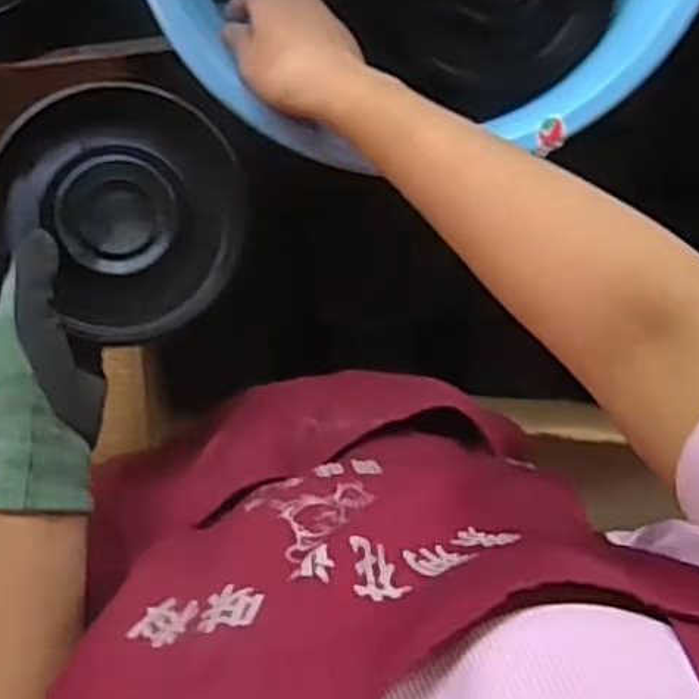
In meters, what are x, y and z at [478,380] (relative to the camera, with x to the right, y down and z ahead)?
(0.131, 0.028, 0.940)

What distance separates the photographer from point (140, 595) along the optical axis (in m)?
0.380

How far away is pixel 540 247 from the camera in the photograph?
1.325 feet

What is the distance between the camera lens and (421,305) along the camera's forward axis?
93.7cm

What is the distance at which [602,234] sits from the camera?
1.273 ft

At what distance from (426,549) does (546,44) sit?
1.205ft

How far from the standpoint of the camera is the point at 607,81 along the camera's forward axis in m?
0.550

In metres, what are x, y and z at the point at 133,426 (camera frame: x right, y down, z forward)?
(-0.192, 0.065, 0.723)

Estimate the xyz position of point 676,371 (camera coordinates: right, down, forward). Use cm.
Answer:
(13.0, 0.7, 37.1)

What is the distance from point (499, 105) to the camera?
58.9cm

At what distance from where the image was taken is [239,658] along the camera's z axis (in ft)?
0.980

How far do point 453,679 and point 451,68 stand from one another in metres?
0.426

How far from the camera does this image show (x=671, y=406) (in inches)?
14.67

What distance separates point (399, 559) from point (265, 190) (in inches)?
23.83

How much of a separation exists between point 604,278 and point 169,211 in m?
0.253

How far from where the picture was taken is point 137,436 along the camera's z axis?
28.51 inches

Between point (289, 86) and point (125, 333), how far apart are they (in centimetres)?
17.4

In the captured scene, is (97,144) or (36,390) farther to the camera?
(97,144)

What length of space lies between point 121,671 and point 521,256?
0.253 m
